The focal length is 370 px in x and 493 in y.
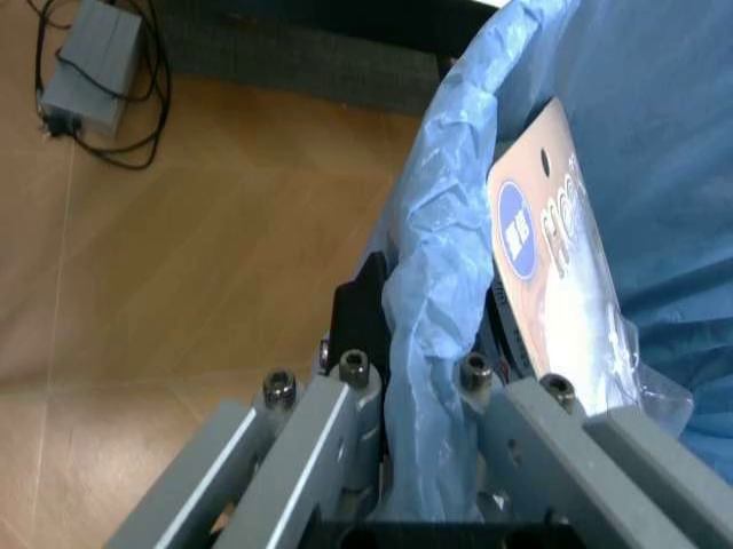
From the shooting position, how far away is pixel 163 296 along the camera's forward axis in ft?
2.497

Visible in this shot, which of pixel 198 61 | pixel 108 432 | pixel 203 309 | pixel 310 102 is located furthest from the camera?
pixel 310 102

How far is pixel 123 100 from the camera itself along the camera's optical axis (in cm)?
81.6

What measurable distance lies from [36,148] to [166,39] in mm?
321

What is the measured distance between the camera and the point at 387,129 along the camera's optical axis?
43.08 inches

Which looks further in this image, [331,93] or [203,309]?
[331,93]

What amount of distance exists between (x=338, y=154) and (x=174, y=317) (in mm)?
516

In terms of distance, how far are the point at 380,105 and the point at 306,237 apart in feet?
1.325

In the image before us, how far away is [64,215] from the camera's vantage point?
73.8cm

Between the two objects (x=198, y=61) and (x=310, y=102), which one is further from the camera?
(x=310, y=102)

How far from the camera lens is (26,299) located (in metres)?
0.680

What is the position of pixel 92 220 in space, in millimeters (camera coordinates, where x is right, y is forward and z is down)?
(-555, 753, -88)

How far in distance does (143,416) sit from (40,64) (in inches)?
24.53

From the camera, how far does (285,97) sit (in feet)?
3.285

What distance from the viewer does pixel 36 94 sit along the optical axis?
2.554ft

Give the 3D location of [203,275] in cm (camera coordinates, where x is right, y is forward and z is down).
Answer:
(-34.5, 80.1, -0.3)

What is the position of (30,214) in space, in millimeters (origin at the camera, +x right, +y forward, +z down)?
(-652, 718, -92)

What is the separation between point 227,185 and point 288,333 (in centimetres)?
30.3

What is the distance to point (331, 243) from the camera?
3.060 ft

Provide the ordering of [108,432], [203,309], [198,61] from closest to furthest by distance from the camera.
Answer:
[108,432], [203,309], [198,61]

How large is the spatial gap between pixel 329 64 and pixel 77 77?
56.0 centimetres

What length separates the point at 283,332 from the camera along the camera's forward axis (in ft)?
2.724
